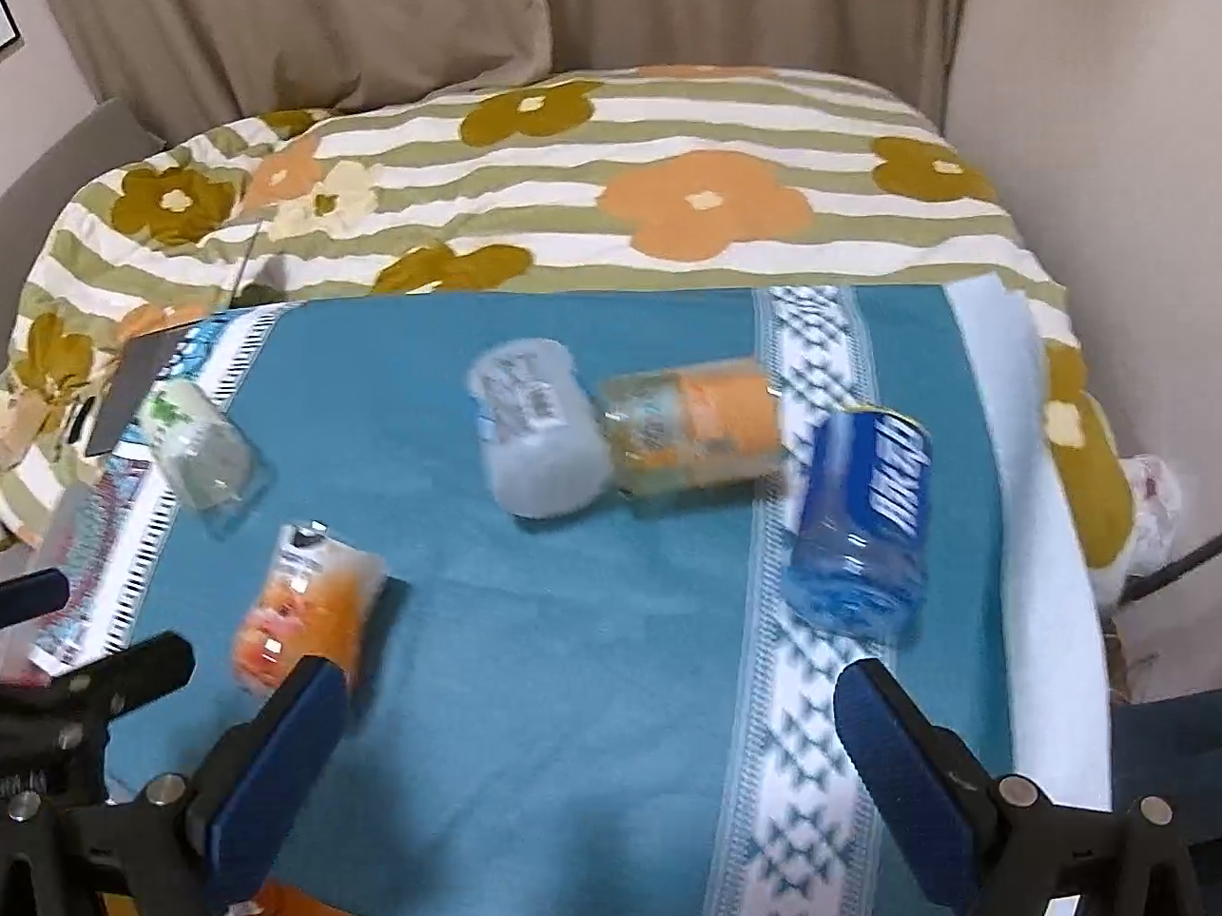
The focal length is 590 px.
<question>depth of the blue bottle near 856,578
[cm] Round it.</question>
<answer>21 cm</answer>
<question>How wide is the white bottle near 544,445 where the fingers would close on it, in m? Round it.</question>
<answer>0.05 m</answer>
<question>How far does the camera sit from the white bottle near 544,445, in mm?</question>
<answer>258 mm</answer>
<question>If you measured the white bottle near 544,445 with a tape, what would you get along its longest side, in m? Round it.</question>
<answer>0.09 m</answer>
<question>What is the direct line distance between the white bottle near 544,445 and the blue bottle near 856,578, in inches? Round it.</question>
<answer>6 in</answer>
